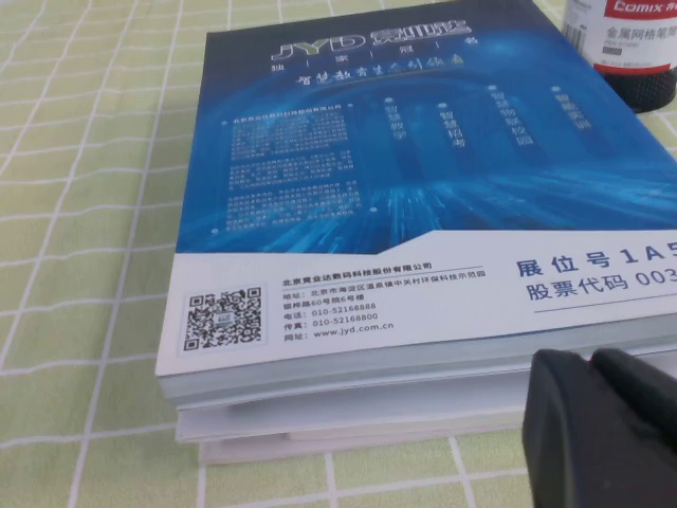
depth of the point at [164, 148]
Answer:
~43.8 cm
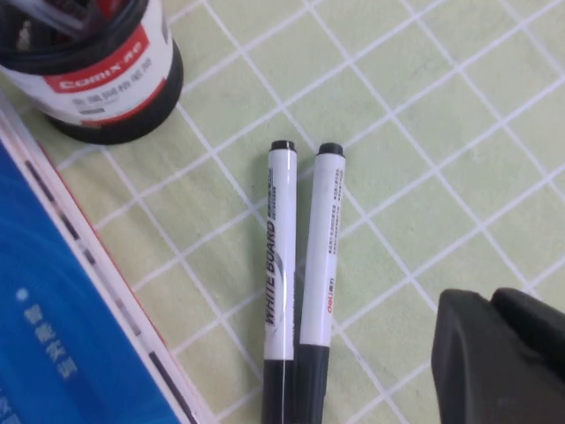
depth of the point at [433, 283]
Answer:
~28.3 cm
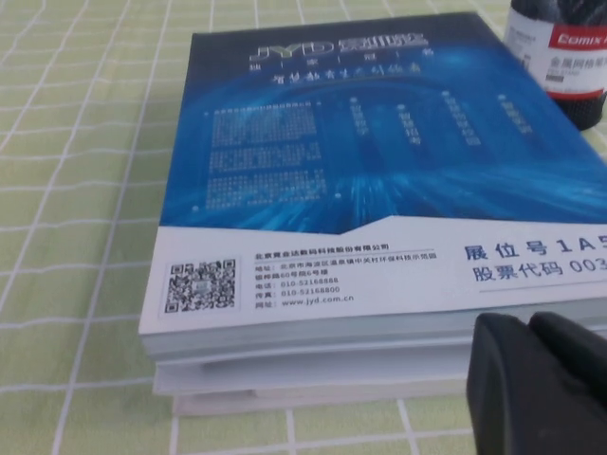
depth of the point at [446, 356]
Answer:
~25.0 cm
